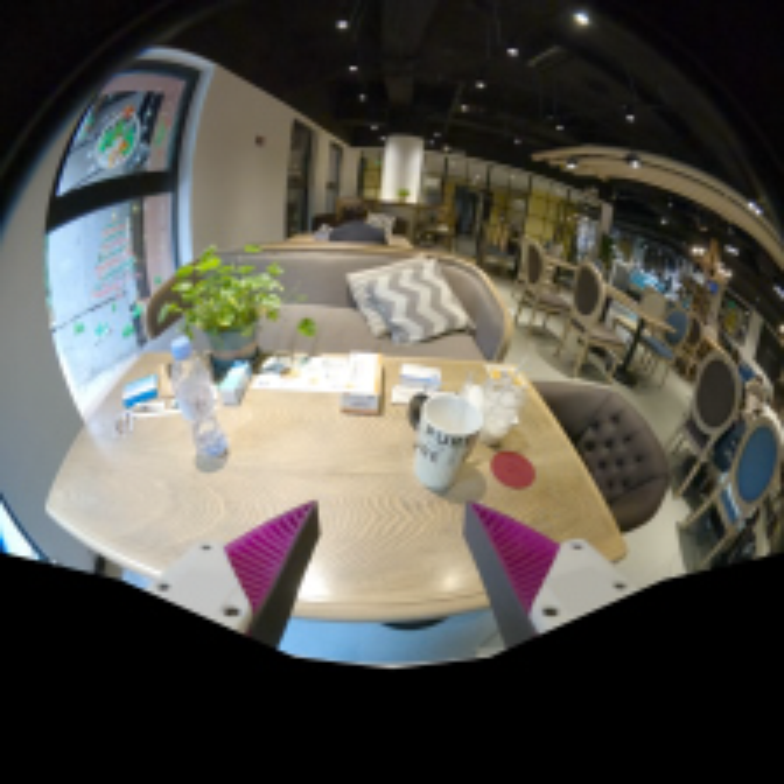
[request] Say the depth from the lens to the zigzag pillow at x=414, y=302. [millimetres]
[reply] about 1367mm
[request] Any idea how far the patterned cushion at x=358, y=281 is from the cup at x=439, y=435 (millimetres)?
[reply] about 1256mm
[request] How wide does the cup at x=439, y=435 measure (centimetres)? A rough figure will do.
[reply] about 8cm
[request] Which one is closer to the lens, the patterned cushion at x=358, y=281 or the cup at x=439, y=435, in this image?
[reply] the cup
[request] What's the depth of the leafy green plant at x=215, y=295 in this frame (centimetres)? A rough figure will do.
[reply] about 57cm
